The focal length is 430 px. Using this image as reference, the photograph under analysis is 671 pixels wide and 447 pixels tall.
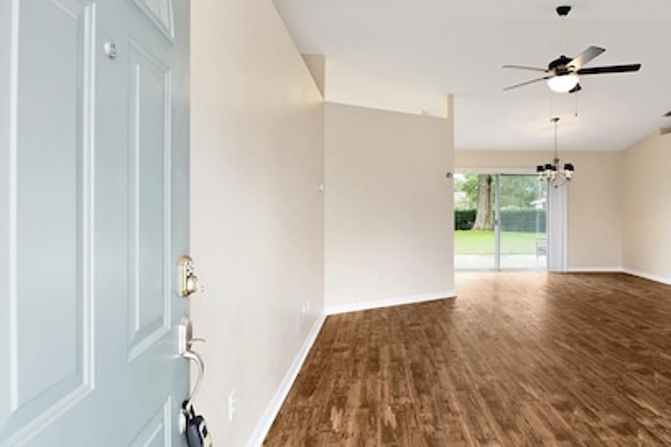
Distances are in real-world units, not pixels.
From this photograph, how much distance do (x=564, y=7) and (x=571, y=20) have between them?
2.01ft

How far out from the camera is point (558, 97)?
20.7 ft

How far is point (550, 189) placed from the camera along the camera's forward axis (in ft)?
29.4

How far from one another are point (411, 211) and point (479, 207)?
13.0 ft

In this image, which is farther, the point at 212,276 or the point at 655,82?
the point at 655,82

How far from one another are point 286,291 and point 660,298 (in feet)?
19.9

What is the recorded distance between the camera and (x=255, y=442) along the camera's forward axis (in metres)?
2.46

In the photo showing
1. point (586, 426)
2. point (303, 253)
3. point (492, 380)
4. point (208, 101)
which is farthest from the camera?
point (303, 253)

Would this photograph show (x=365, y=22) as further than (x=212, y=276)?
Yes

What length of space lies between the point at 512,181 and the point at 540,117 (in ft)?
7.46

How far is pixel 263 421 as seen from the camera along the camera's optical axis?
2.64 metres

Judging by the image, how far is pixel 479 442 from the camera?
238 cm

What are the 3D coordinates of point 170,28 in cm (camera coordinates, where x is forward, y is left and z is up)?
(119, 42, 51)

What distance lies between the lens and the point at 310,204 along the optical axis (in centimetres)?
442

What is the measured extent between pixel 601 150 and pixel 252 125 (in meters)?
8.95

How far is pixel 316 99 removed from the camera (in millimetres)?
4898

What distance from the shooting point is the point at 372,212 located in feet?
19.2

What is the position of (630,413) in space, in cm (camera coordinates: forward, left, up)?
(256, -194, -125)

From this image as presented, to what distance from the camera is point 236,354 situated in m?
2.16

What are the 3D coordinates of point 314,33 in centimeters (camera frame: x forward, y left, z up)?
(458, 18, 201)

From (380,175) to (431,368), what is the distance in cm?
298

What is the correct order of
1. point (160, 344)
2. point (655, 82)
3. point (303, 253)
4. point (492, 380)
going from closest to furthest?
point (160, 344), point (492, 380), point (303, 253), point (655, 82)

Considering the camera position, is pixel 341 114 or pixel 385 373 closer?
pixel 385 373
